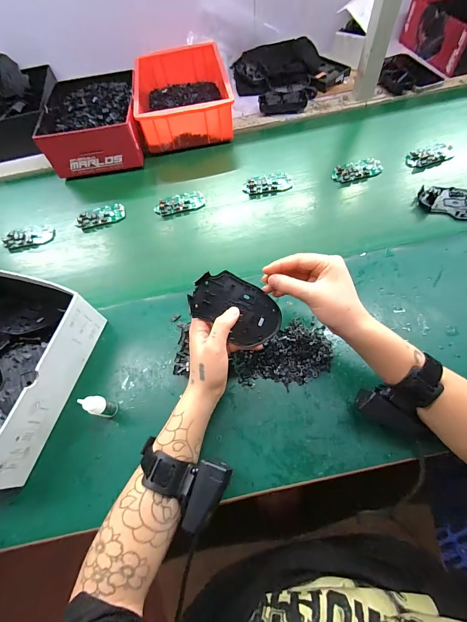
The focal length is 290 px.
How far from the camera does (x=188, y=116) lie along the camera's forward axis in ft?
1.93

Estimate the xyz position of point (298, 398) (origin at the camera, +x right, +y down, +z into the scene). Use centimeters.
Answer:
(8.7, 11.7, 38.6)

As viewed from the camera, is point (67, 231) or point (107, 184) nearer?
point (67, 231)

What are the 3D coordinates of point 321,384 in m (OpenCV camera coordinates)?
(0.120, 0.101, 0.392)

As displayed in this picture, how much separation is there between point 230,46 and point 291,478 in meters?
0.98

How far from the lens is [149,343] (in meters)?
0.44

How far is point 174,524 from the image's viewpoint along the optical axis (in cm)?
30.8

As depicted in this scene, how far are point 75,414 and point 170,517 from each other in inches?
7.59

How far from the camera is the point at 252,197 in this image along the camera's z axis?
0.58 m

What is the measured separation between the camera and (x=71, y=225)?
22.57 inches

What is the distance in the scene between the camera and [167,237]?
54.3 centimetres

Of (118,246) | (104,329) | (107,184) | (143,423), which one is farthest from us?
(107,184)

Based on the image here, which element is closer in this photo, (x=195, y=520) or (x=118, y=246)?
(x=195, y=520)

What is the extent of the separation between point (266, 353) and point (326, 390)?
94mm

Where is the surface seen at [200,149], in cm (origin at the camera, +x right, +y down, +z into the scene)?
(-7.6, -36.8, 65.1)

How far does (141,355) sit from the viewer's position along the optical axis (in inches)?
16.85

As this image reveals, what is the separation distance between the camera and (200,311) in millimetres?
346

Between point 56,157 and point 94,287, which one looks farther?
point 56,157

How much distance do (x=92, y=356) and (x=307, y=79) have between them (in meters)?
0.79

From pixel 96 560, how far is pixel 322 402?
0.969 feet

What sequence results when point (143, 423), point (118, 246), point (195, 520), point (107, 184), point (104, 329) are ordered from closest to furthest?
point (195, 520)
point (143, 423)
point (104, 329)
point (118, 246)
point (107, 184)

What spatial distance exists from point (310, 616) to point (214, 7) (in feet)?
3.71

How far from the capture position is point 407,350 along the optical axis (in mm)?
313
